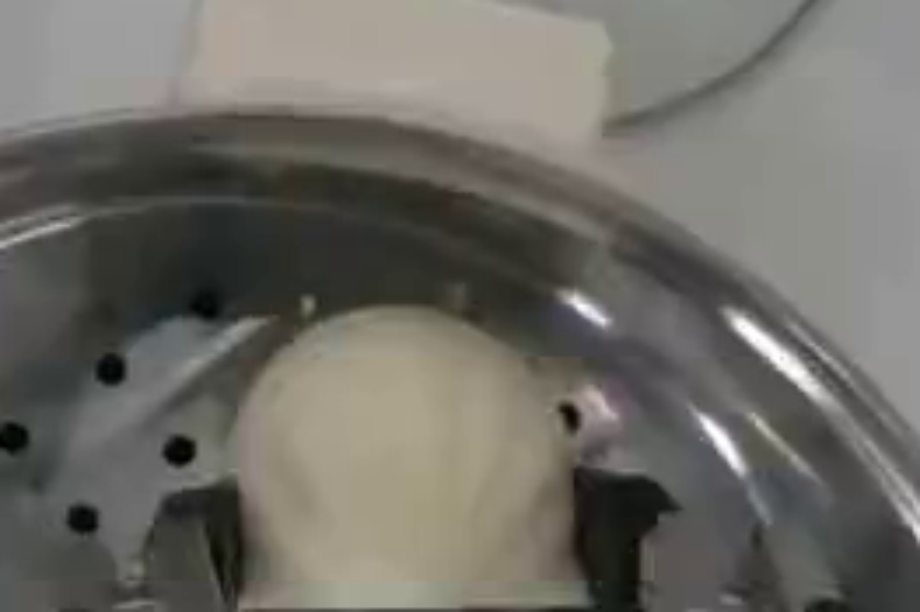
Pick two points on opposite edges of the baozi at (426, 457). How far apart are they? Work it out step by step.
True size ≈ 6.0 cm
Edge pixels: (232, 464), (578, 452)
Apparent size = √((578 - 232)² + (464 - 452)²) = 346 px
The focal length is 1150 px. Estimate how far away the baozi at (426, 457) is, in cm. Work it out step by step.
Depth = focal length · true size / apparent size = 1150 · 6.0 / 346 = 19.9 cm
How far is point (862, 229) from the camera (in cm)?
42.8
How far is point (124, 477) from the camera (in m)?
0.245
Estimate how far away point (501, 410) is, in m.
0.195
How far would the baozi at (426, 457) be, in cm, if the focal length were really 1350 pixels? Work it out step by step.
Depth = focal length · true size / apparent size = 1350 · 6.0 / 346 = 23.4 cm
